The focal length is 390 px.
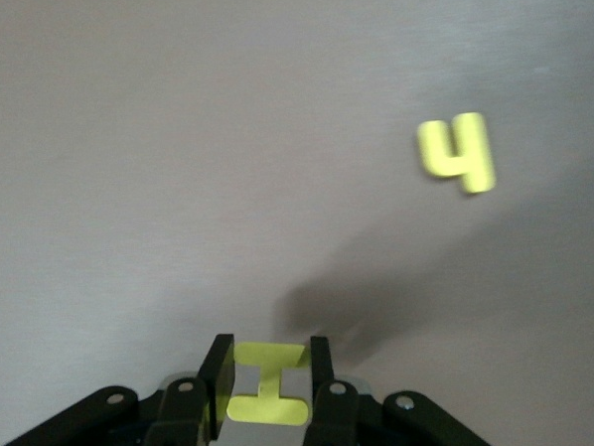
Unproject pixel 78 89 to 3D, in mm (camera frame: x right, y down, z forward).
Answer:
(-111, -68, 194)

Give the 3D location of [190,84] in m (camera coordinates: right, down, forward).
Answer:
(-0.051, -0.066, 0.184)

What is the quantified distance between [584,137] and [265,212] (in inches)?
5.51

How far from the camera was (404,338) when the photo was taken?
17.6cm

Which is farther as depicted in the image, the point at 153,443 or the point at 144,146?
the point at 144,146

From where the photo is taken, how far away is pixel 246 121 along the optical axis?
181 millimetres

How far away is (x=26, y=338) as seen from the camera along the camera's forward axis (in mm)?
207

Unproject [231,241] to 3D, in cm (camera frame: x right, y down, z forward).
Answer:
(-3.1, 0.9, 18.5)

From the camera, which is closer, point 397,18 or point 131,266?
point 397,18

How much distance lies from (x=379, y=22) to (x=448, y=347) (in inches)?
5.83

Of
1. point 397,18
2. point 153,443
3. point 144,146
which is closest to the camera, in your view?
point 153,443

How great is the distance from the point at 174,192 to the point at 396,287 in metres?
0.115

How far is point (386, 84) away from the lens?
0.171m

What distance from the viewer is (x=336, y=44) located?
0.567ft

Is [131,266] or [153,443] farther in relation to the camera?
[131,266]

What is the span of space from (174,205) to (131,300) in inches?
2.15

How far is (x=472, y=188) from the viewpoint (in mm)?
161

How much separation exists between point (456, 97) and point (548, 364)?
0.403 feet

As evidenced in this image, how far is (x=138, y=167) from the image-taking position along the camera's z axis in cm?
19.1

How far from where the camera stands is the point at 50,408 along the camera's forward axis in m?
0.208

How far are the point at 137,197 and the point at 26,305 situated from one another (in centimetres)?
8.9

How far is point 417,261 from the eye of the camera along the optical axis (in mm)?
173

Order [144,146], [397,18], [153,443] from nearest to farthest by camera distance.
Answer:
[153,443] < [397,18] < [144,146]
